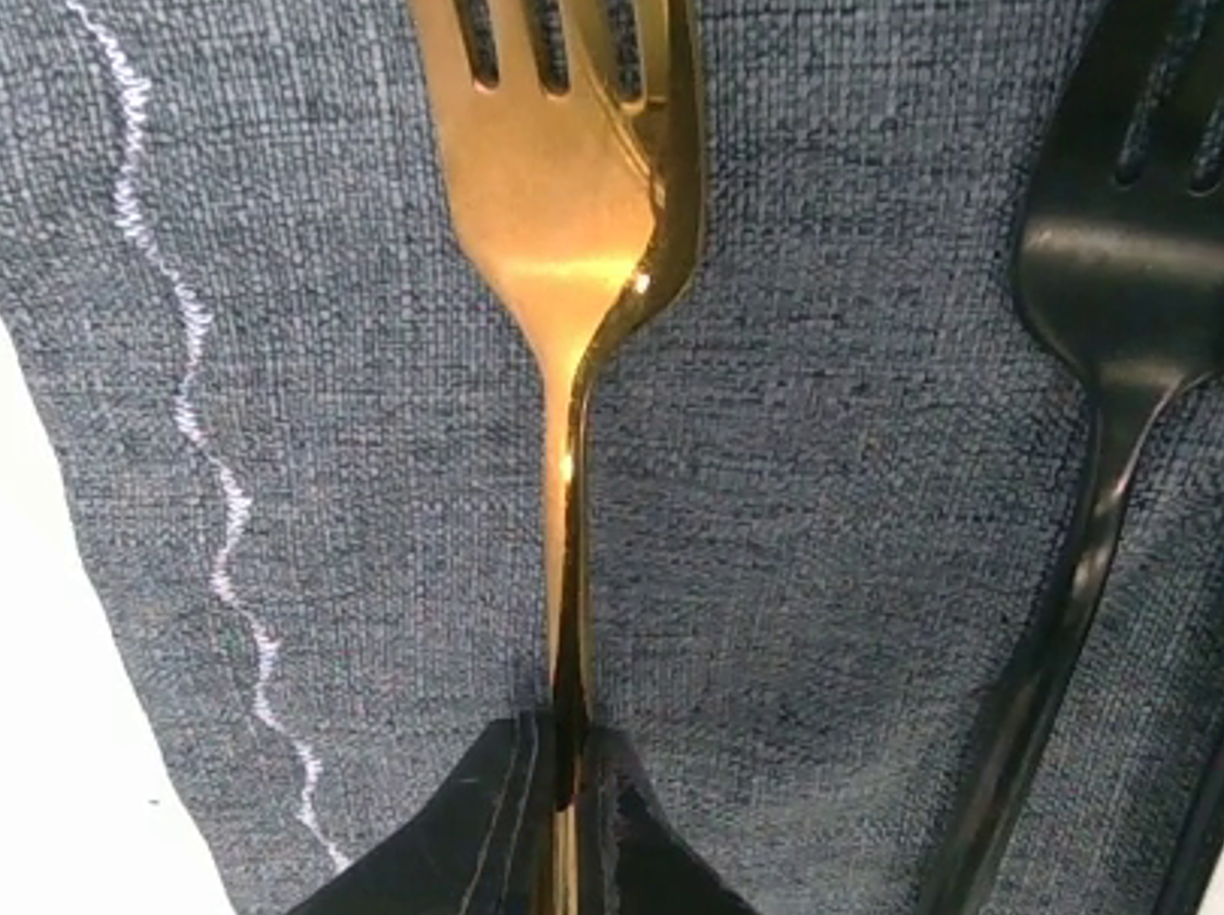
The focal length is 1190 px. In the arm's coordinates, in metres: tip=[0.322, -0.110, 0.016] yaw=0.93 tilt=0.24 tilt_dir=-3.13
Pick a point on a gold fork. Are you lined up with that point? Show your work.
Gold fork: pixel (578, 176)
Spot straight below the gripper: (576, 722)
Gap right in the picture ≈ 0.003 m
Gap up in the picture ≈ 0.072 m
Picture right, in the arm's axes = (cos(yaw), sin(yaw)) = (cos(0.93), sin(0.93)) = (0.598, 0.802)
Picture up, in the arm's axes = (-sin(yaw), cos(yaw)) = (-0.802, 0.598)
Move = gap right * picture right + gap up * picture up = 0.003 * (0.598, 0.802) + 0.072 * (-0.802, 0.598) = (-0.056, 0.045) m
Goal = tip + move = (0.322, -0.110) + (-0.056, 0.045) = (0.266, -0.065) m
Length of the move = sqrt((-0.056)^2 + 0.045^2) = 0.072 m
Lined up (within 0.02 m)? 0.072 >= 0.02, so no
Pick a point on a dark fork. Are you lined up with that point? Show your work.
Dark fork: pixel (1162, 270)
Spot straight below the gripper: (576, 722)
Gap right in the picture ≈ 0.053 m
Gap up in the picture ≈ 0.066 m
Picture right, in the arm's axes = (cos(yaw), sin(yaw)) = (cos(0.93), sin(0.93)) = (0.598, 0.802)
Picture up, in the arm's axes = (-sin(yaw), cos(yaw)) = (-0.802, 0.598)
Move = gap right * picture right + gap up * picture up = 0.053 * (0.598, 0.802) + 0.066 * (-0.802, 0.598) = (-0.021, 0.082) m
Goal = tip + move = (0.322, -0.110) + (-0.021, 0.082) = (0.301, -0.028) m
Length of the move = sqrt((-0.021)^2 + 0.082^2) = 0.085 m
Lined up (within 0.02 m)? 0.085 >= 0.02, so no
